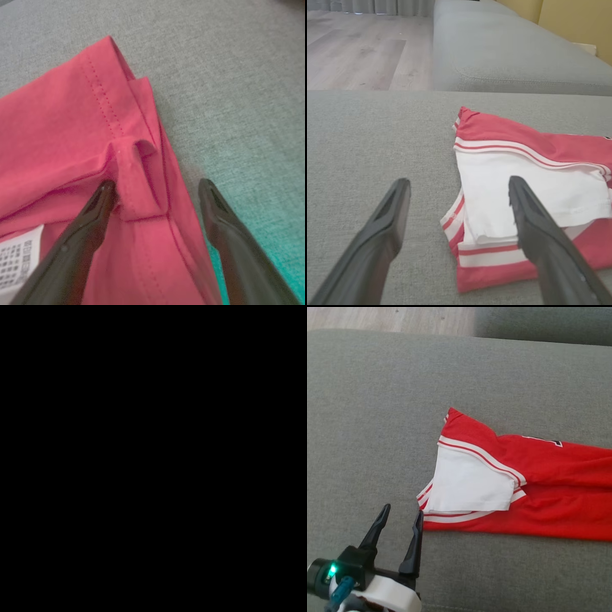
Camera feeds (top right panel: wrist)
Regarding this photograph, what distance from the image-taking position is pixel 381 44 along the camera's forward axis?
211.1cm

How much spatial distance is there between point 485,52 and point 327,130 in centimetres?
56.2

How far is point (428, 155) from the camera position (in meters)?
0.275

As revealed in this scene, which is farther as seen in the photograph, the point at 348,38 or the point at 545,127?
the point at 348,38

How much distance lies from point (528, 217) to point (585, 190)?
0.516 ft

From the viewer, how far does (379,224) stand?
79 millimetres

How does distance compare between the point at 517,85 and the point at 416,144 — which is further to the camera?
the point at 517,85

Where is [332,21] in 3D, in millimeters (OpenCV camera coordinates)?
(-1422, -1470, 2778)

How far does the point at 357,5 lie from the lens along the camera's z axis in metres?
3.308

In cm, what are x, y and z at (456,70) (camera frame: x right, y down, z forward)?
(-0.9, -22.4, 68.9)

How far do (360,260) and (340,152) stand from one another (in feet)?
0.759

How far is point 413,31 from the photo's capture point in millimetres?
2665

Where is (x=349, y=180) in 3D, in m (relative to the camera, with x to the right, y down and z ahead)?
(-0.106, 0.027, 0.239)

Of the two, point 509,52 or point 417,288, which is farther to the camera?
point 509,52

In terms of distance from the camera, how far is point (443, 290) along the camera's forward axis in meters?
0.168

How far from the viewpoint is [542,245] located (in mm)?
72

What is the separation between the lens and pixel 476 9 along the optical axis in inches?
59.73

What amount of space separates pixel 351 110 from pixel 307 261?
0.235 meters

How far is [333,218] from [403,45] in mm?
2206

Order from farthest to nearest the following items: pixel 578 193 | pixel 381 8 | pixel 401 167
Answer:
pixel 381 8 → pixel 401 167 → pixel 578 193

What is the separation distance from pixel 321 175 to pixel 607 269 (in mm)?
267

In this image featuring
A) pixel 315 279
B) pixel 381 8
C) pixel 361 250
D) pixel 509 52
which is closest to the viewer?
pixel 361 250

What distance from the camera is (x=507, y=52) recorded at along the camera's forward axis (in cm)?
74.2
